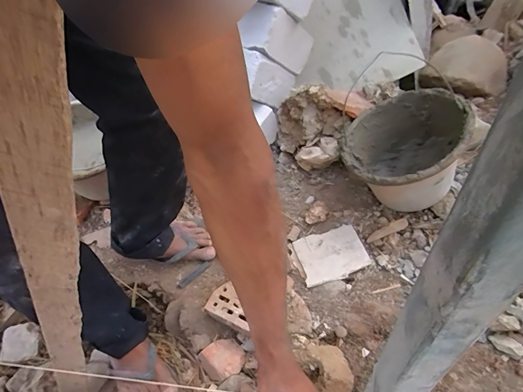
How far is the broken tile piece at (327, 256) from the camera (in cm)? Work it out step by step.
Endpoints: (296, 266), (363, 245)
Real size: about 16.4 cm
Size in the image = sqrt((363 - 296)^2 + (266 - 245)^2) = 70 px
Focal length: about 330 px
Distance = focal length * real size / size in the image = 330 * 16.4 / 70 = 77.3 cm
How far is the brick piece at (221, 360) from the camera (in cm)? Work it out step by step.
Endpoints: (204, 370), (241, 347)
Real size: about 9.2 cm
Size in the image = sqrt((241 - 204)^2 + (370 - 347)^2) = 44 px
Distance = focal length * real size / size in the image = 330 * 9.2 / 44 = 69.0 cm
